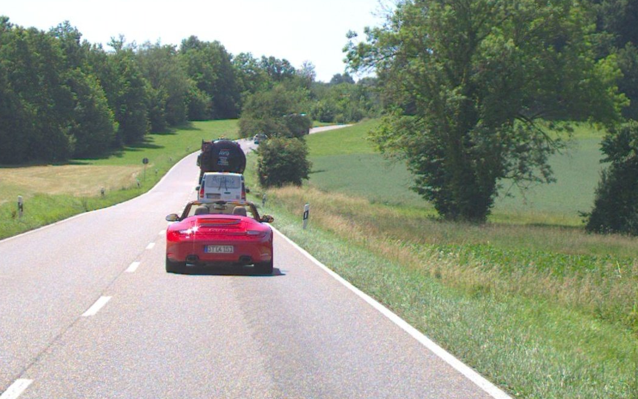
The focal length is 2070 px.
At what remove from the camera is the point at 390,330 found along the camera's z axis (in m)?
21.9

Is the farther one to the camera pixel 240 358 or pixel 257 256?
pixel 257 256

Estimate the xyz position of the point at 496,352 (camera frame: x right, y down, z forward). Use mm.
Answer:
(1568, 1340, 18373)

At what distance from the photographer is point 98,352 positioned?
61.2 feet

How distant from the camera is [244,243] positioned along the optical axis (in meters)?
34.0

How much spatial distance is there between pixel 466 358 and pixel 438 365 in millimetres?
726

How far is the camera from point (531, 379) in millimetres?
15916

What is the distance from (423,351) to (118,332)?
3.53 meters

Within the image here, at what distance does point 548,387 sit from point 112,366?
3.99m

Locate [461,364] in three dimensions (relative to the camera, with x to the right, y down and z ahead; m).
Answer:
(1.24, 1.42, 18.08)

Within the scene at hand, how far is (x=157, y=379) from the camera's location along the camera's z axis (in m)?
16.1

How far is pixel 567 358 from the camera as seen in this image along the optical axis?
1803 centimetres

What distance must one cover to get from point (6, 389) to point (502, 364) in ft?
14.0

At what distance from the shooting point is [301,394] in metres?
15.3

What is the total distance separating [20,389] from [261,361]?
3.07 meters

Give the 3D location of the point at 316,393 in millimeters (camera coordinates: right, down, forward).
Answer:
(-20, 1421, 15240)

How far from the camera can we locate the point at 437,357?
18.6m

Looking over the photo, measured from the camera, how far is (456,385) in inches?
636

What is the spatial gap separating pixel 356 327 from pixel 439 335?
1243mm
